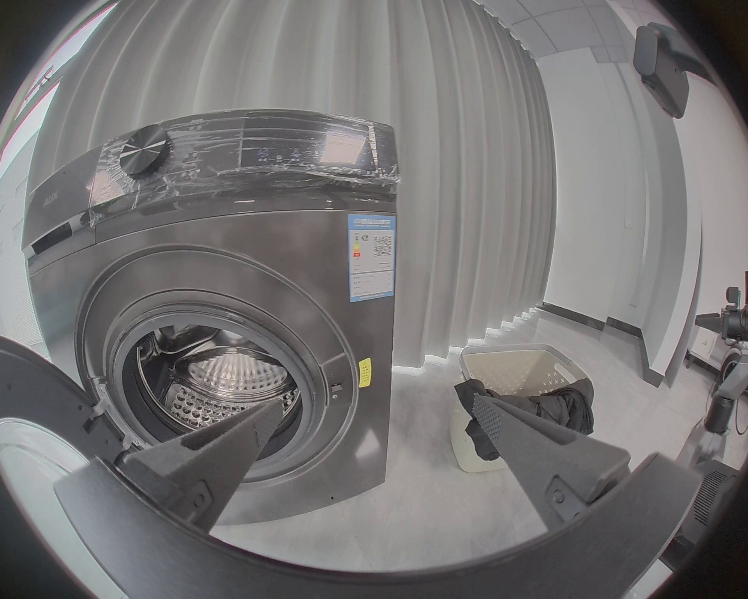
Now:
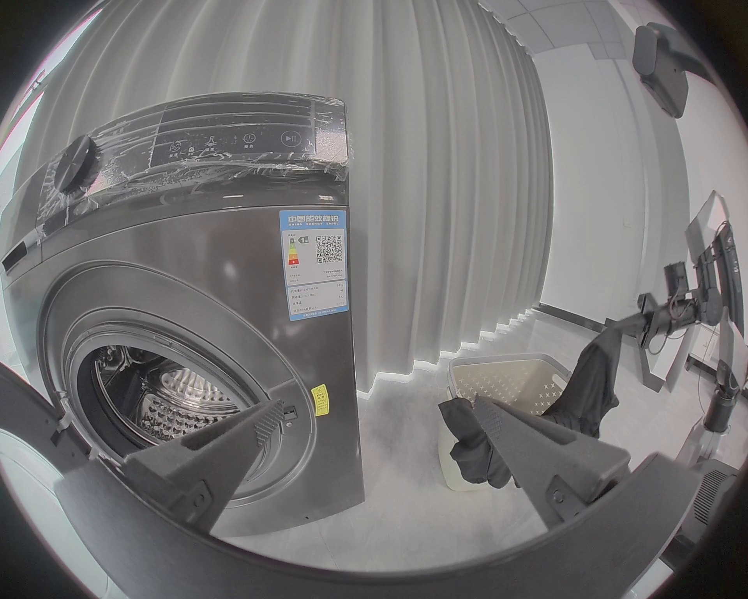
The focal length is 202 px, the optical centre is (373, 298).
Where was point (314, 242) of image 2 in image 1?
[372, 240]
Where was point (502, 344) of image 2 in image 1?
[507, 340]
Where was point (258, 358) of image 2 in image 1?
[319, 334]
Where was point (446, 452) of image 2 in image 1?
[460, 432]
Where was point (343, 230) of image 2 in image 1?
[393, 231]
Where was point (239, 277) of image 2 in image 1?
[312, 264]
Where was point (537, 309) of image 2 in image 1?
[540, 307]
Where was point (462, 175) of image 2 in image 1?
[470, 180]
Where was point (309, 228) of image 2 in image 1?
[369, 229]
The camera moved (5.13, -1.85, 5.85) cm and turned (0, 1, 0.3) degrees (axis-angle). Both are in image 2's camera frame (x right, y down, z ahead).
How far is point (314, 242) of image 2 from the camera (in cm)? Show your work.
In image 1: (372, 240)
Lens distortion: small
With the camera's turn undone = (372, 240) rotated by (0, -1, -0.3) degrees = (368, 240)
Parallax in x = 368 - 314 = 54 px
Pixels from centre = 368 - 373 = -5 px
Depth = (focal length * move right - pixels from centre * move ahead) / parallax = (202 * 5.13 - (-5) * 5.85) / 54 = (1036.26 - (-29.25)) / 54 = 1065.51 / 54 = 19.7 cm
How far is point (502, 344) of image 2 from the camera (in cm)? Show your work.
In image 1: (507, 340)
Lens distortion: too large to triangulate
Estimated depth: about 122.8 cm
